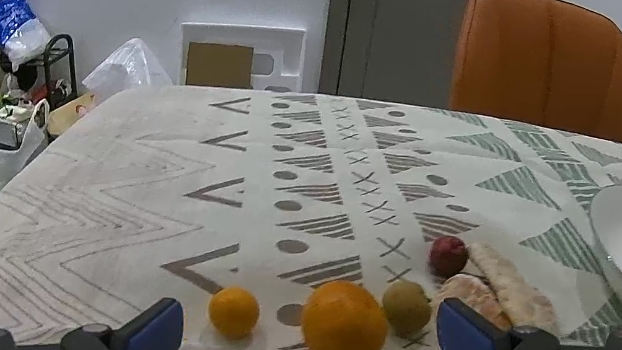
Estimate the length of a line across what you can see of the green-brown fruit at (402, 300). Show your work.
Actual size ≈ 2.9 cm
Edges: (393, 283), (419, 329)
Size in pixels = √((419 - 393)² + (329 - 283)²) = 53 px
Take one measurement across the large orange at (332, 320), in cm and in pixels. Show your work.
Actual size ≈ 4.2 cm
Edges: (304, 306), (382, 345)
Size in pixels = √((382 - 304)² + (345 - 306)²) = 87 px
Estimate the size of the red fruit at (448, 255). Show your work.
Actual size ≈ 2.6 cm
Edges: (442, 276), (454, 237)
Size in pixels = √((454 - 442)² + (276 - 237)²) = 41 px
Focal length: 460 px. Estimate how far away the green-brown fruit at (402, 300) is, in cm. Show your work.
Distance = focal length · actual size / size in pixels = 460 · 2.9 / 53 = 25.2 cm
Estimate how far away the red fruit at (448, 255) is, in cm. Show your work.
Distance = focal length · actual size / size in pixels = 460 · 2.6 / 41 = 29.2 cm
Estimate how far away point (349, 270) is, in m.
0.268
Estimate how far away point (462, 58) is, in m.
0.671
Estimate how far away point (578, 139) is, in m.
0.522
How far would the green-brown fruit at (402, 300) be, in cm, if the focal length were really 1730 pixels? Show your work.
Distance = focal length · actual size / size in pixels = 1730 · 2.9 / 53 = 94.7 cm
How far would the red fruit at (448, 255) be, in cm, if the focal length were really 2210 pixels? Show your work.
Distance = focal length · actual size / size in pixels = 2210 · 2.6 / 41 = 140.1 cm
